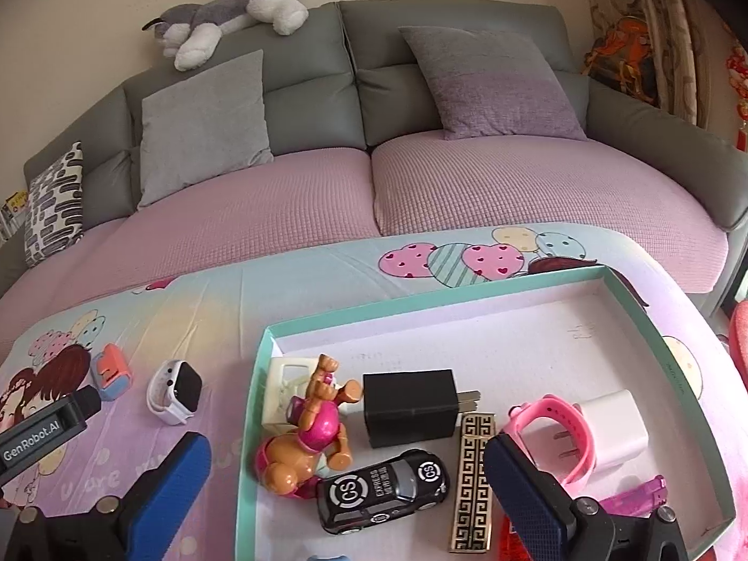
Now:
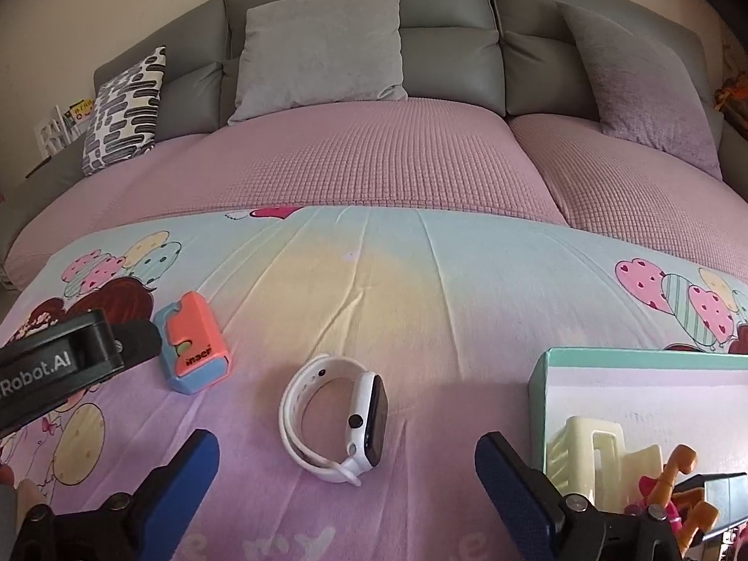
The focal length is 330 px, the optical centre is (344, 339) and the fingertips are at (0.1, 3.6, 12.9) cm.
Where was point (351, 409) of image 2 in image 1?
[170, 379]
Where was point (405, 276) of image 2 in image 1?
[221, 309]
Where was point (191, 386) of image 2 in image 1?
[111, 394]
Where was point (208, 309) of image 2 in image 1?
[118, 351]
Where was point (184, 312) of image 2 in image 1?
[106, 355]
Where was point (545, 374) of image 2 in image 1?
[269, 344]
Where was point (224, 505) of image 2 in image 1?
[128, 451]
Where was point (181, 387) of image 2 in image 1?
[105, 396]
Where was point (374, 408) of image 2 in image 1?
[179, 376]
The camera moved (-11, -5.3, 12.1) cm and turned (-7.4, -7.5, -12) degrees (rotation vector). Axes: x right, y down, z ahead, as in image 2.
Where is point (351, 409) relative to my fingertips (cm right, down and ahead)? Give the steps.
Same point in image 1: (170, 379)
Lens distortion: too large to triangulate
Depth by eye: about 13.0 cm
Right of the camera = (x - centre x) * depth / focal length = (351 - 344) * 13.0 / 330 = 0.3 cm
Down from the camera = (y - centre y) * depth / focal length = (409 - 339) * 13.0 / 330 = 2.8 cm
Offset = (right, down, depth) - fingertips = (0.3, 2.8, 13.0) - (0.1, 3.6, 12.9) = (0.2, -0.8, 0.1) cm
Between the fingers? yes
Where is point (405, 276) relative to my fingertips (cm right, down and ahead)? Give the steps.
Same point in image 1: (221, 309)
Lens distortion: too large to triangulate
Depth by eye: about 20.7 cm
Right of the camera = (x - centre x) * depth / focal length = (405 - 344) * 20.7 / 330 = 3.8 cm
Down from the camera = (y - centre y) * depth / focal length = (276 - 339) * 20.7 / 330 = -4.0 cm
Offset = (right, down, depth) - fingertips = (3.8, -4.0, 20.7) - (0.1, 3.6, 12.9) = (3.7, -7.6, 7.8) cm
Between the fingers? no
